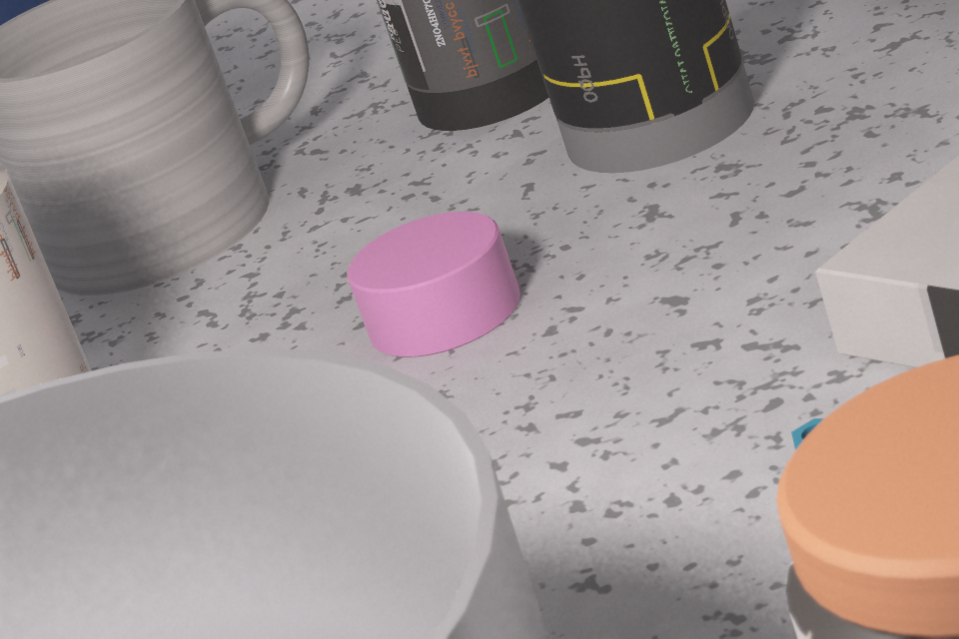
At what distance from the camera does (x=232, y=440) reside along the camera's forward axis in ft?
1.896

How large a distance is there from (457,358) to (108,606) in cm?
21.4

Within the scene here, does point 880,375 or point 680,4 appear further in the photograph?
point 680,4

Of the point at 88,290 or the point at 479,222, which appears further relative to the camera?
the point at 88,290

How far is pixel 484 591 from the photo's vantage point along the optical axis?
18.14 inches

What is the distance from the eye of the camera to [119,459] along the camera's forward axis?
587 mm

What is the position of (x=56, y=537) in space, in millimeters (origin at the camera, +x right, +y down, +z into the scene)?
(-92, 48, 595)

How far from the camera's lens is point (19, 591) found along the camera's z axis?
1.964 feet

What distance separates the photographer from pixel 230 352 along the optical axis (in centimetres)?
56.8

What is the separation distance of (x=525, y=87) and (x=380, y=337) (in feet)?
0.549

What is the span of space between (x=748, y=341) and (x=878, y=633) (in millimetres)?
317

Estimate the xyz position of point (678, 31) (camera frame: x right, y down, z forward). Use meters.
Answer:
(0.063, -0.090, 0.856)

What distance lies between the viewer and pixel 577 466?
0.719 meters

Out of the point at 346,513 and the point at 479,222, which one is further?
the point at 479,222

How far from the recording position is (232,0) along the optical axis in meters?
0.938

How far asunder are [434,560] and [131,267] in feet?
1.227

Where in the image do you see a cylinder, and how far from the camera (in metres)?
(434,284), 0.792 metres

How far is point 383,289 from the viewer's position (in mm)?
797
